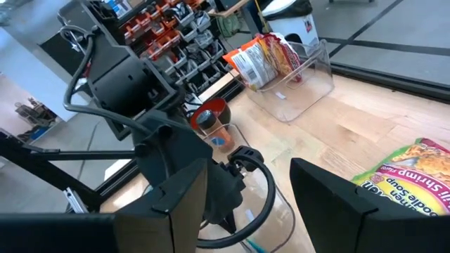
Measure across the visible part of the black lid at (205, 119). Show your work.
Actual span ≈ 4.2 cm
Opposite edges: (199, 126), (212, 113)
Apparent span = √((212 − 199)² + (126 − 113)²) = 18 px
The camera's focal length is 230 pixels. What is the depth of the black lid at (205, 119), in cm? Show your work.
Distance from the camera = focal length × actual span ÷ apparent span = 230 × 4.2 ÷ 18 = 53.7 cm
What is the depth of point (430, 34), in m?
1.617
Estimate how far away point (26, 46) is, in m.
4.028
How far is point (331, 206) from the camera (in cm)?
7.1
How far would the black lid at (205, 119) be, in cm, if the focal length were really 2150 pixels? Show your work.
Distance from the camera = focal length × actual span ÷ apparent span = 2150 × 4.2 ÷ 18 = 501.7 cm
